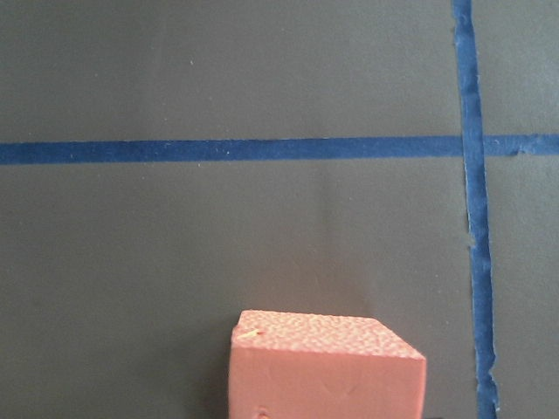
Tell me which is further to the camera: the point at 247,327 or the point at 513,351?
the point at 513,351

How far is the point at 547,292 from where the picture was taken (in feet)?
0.60

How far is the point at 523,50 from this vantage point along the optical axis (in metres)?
0.19

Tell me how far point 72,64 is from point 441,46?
17.0 centimetres

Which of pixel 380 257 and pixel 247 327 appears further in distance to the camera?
pixel 380 257

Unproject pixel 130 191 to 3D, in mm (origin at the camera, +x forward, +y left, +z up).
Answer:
(181, 66, 9)

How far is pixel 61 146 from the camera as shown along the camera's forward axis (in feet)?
0.60

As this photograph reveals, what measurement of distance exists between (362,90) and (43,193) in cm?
15.1

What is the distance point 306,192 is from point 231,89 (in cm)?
5.8

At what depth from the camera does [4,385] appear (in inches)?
6.84

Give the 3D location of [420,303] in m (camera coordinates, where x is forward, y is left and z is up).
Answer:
(0.181, -0.063, -0.041)

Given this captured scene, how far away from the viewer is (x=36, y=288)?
0.18 metres

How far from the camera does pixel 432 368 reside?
179mm

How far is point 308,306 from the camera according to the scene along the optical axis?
17.9 cm

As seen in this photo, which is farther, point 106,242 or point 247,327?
point 106,242

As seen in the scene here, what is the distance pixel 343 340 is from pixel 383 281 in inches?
2.12

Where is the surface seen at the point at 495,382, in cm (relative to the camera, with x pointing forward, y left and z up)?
(17.9, -9.6, -7.6)

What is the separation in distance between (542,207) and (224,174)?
14.6 cm

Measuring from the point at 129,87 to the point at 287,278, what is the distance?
0.369 feet

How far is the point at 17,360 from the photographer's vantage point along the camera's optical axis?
0.17 m

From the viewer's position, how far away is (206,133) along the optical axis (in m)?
0.18
